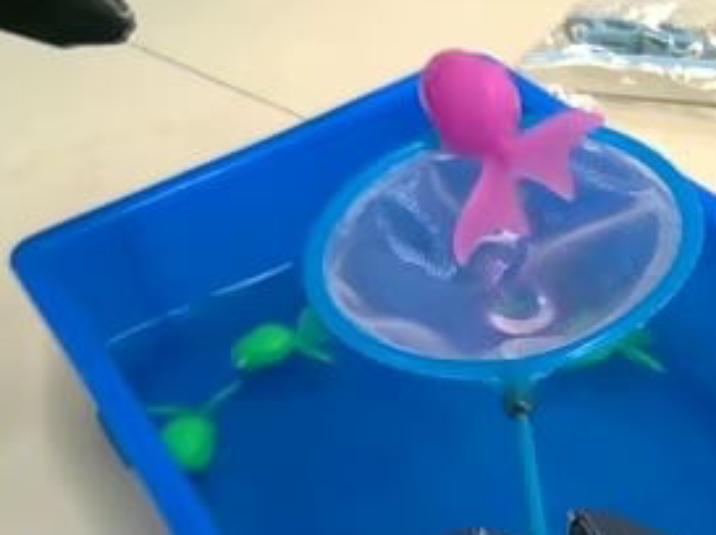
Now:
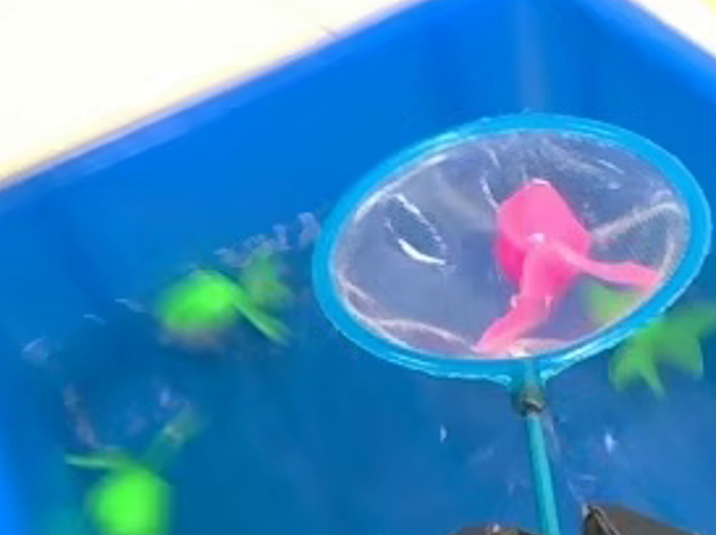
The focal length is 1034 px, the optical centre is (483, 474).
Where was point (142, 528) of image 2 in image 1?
[196, 451]
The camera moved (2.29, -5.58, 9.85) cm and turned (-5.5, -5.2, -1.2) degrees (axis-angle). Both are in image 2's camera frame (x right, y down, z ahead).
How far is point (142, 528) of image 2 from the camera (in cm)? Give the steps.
Same point in image 1: (196, 451)
Lens distortion: small
Corrected for the turn = (196, 451) rotated by (5.5, 5.2, 1.2) degrees = (295, 348)
Parallax in y = 348 − 528 = -180 px
Pixels from centre = 348 − 474 = -126 px
Depth = (focal length × move down − pixels from centre × move ahead) / parallax = (1034 × (-5.58) − (-126) × 9.85) / (-180) = (-5769.72 − (-1241.1)) / (-180) = -4528.62 / (-180) = 25.2 cm
